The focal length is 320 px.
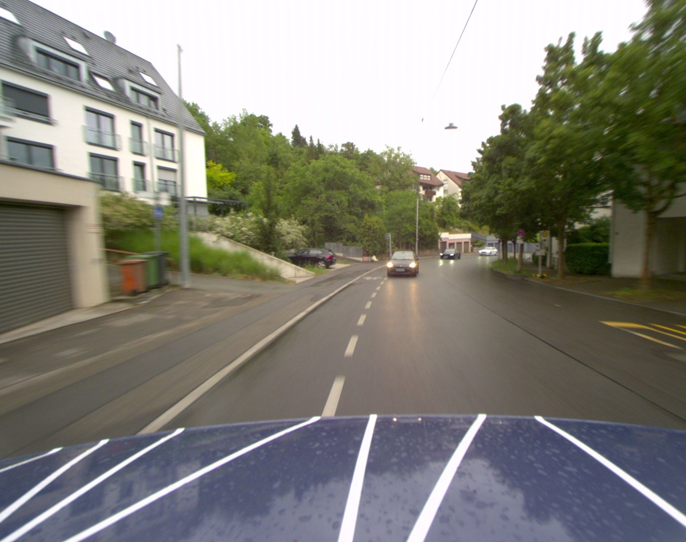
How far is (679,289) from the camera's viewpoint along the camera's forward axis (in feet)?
36.1

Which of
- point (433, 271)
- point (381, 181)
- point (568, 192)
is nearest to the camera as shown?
point (568, 192)

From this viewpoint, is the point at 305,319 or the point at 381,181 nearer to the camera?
the point at 305,319

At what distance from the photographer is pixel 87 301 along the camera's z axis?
7.94m

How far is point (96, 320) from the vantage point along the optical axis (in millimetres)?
7636

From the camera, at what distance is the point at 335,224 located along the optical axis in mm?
34302

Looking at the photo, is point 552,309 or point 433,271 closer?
point 552,309

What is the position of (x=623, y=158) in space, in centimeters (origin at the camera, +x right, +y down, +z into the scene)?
(913, -364, 943)

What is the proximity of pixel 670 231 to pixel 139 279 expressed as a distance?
2003 cm

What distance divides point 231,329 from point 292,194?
3312 cm

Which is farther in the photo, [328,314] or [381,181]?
[381,181]

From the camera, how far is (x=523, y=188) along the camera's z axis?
12835mm

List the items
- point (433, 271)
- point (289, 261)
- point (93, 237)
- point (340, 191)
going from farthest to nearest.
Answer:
1. point (340, 191)
2. point (433, 271)
3. point (289, 261)
4. point (93, 237)

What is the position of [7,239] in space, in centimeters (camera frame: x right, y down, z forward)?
(-586, -58, 629)

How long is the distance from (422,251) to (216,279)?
3988 cm

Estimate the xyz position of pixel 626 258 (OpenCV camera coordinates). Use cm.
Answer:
(1402, -59, 1456)

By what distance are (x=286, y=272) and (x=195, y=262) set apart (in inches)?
229

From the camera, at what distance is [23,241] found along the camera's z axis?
21.5ft

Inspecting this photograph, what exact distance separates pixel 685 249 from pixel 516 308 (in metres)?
11.0

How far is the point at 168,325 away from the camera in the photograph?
742cm

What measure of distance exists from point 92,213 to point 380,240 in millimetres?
28729

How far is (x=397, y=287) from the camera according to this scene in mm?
14120

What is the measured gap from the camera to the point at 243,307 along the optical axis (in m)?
9.75
